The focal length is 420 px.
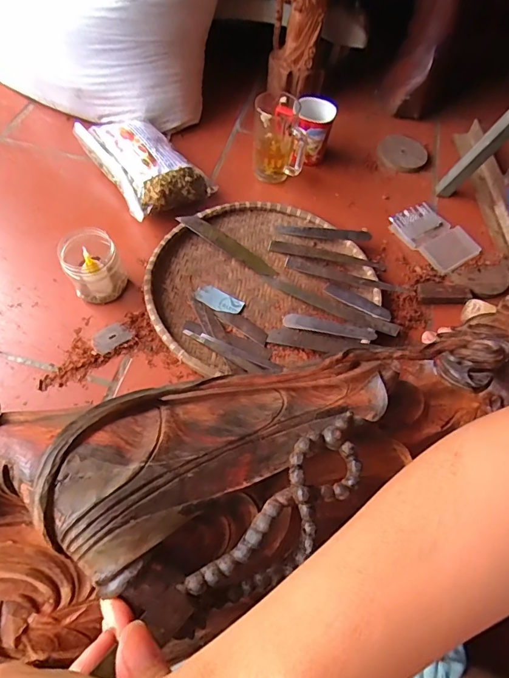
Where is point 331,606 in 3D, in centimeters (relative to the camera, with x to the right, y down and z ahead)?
(2.7, 9.5, 14.7)

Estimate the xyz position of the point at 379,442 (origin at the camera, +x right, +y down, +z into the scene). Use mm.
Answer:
(85, 71, 284)

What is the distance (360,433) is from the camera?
0.28 metres

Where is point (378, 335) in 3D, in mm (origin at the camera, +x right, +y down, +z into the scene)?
(172, -5, 577)

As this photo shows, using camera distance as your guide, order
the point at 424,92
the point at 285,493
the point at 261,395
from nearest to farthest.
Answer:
the point at 285,493
the point at 261,395
the point at 424,92

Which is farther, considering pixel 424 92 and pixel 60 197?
pixel 424 92

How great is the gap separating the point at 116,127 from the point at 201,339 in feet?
1.37

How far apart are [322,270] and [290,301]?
0.250 ft

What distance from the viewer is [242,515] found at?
242mm

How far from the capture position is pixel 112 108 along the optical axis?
776mm

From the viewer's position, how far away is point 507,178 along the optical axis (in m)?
0.74

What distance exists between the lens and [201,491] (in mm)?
224

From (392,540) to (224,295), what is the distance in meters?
0.49

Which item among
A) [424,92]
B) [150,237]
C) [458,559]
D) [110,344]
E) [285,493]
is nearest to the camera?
[458,559]

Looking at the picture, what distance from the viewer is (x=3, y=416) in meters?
0.23

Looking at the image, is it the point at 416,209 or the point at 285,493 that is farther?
the point at 416,209

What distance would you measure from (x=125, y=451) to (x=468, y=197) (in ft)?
2.68

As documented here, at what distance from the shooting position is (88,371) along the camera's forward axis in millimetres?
550

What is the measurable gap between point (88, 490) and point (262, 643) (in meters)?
0.11

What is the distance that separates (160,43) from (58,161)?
0.28m

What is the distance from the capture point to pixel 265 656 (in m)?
0.14

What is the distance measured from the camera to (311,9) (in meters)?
0.77

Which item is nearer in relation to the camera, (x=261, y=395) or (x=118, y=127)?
(x=261, y=395)
